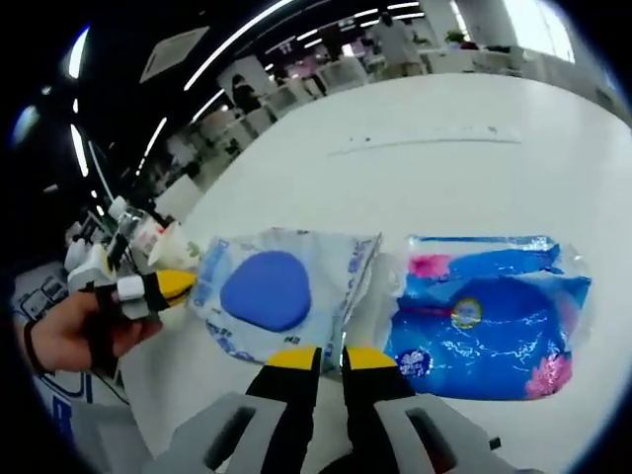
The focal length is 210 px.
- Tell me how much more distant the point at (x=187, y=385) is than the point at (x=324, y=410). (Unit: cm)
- How much farther the point at (x=187, y=385) is than the point at (x=324, y=410) from the camera: 5.2cm.
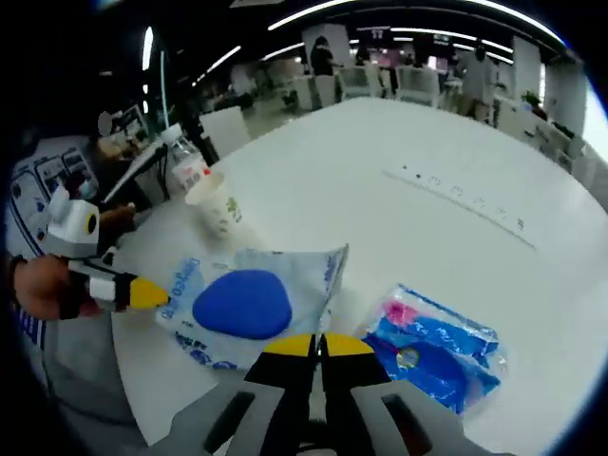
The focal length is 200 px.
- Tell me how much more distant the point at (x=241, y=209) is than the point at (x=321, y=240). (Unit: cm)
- How much farther the point at (x=241, y=209) is than the point at (x=321, y=240) from the camera: 8.2cm.
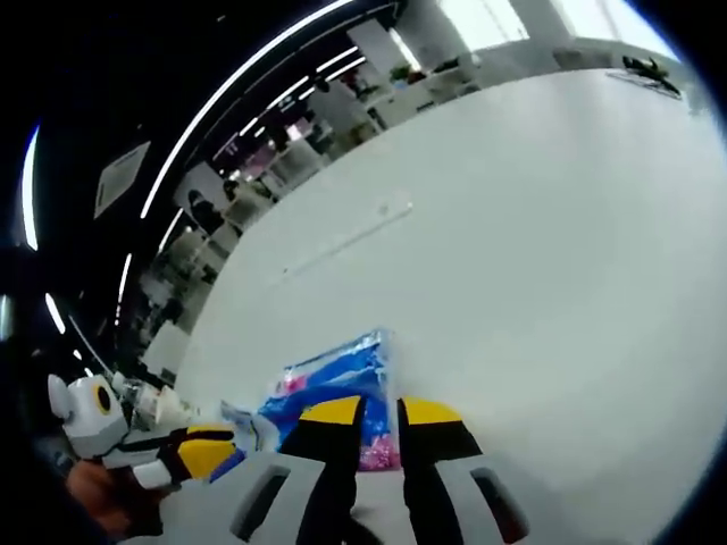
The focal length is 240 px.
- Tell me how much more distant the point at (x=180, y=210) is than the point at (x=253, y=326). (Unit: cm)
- How much farther the point at (x=180, y=210) is than the point at (x=253, y=326) from the camera: 305.6cm.
